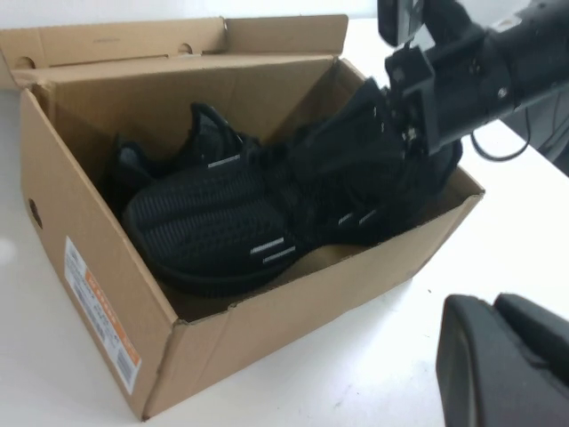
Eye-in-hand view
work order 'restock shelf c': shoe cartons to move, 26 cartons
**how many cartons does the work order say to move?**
26 cartons

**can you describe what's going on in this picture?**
an open brown cardboard box sits on a white surface with black, shoe-like items inside it. a black mechanical arm or gripper reaches in from the upper right, and another dark part shows at the lower right. there's an orange and white label on the side of the box.

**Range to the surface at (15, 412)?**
Around 354 mm.

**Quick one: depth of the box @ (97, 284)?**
Around 358 mm.

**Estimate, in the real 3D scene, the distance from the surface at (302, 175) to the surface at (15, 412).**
Around 244 mm.

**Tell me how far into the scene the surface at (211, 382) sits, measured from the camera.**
Around 399 mm.

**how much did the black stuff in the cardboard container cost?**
can't tell from the photo

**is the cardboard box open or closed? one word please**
open

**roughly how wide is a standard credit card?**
about 8.6 cm

